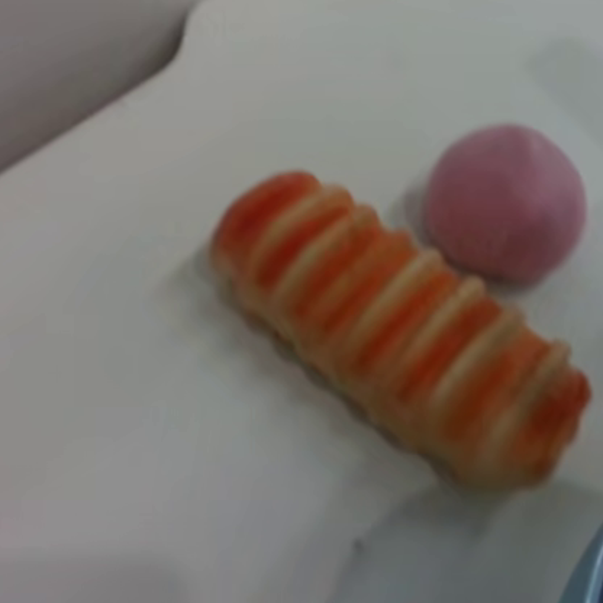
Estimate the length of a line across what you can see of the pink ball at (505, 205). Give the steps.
Physical size ~ 6.3 cm
Edges: (448, 148), (562, 262)
Apparent size = sqrt((562 - 448)**2 + (262 - 148)**2) = 161 px
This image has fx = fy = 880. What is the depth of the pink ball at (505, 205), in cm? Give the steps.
Depth = focal length * physical size / apparent size = 880 * 6.3 / 161 = 34.4 cm
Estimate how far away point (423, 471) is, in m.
0.296
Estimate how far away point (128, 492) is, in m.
0.276
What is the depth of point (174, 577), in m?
0.262
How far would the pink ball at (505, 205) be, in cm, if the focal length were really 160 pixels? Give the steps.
Depth = focal length * physical size / apparent size = 160 * 6.3 / 161 = 6.3 cm
